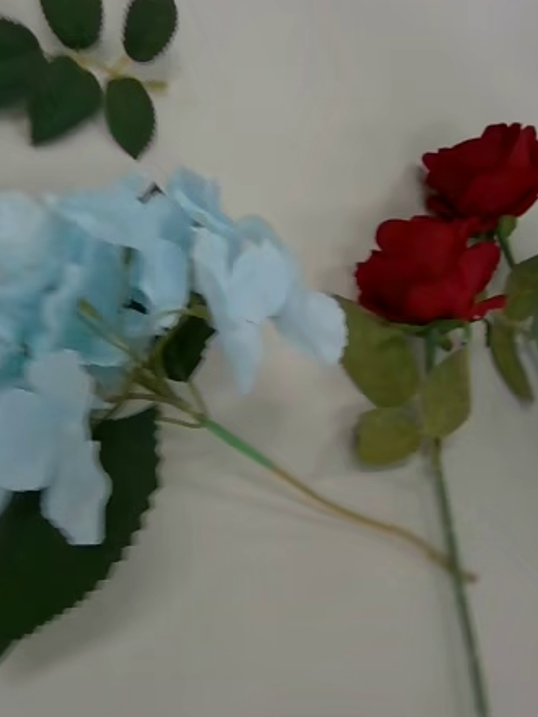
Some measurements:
the spot at x=362, y=75 depth value (cm): 47.8
sensor-to-spot at x=201, y=417 distance (cm): 30.5
camera-to-spot at x=62, y=391 distance (cm): 20.8
farther of the spot at x=110, y=35 and the spot at x=147, y=647: spot at x=110, y=35
viewer distance to the spot at x=339, y=400 (cm): 36.5
the spot at x=165, y=532 depth estimate (cm): 28.7
